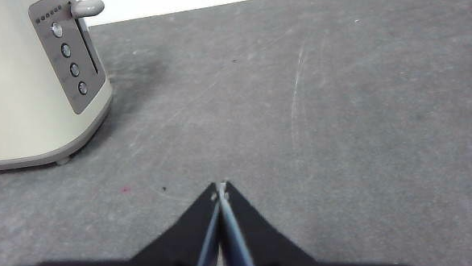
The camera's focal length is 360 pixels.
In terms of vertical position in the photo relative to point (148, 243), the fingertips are further up.
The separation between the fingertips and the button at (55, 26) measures 28.9 cm.
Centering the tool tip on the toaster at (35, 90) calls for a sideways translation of 16.5 cm left.
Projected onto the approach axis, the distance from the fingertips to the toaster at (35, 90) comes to 20.9 cm.
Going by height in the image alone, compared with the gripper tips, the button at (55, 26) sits higher.
